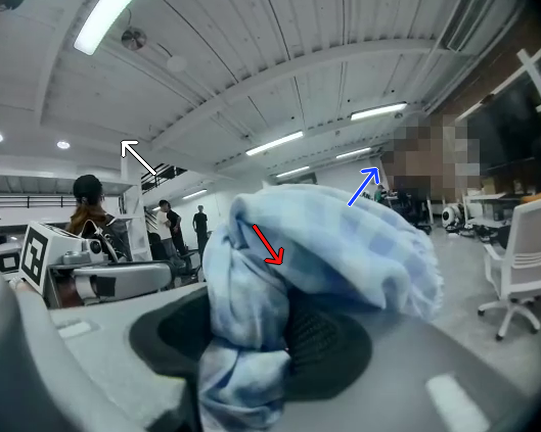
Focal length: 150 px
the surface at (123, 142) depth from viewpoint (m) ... 1.73
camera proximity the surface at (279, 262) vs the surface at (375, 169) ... surface at (279, 262)
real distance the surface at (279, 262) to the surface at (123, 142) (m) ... 3.19
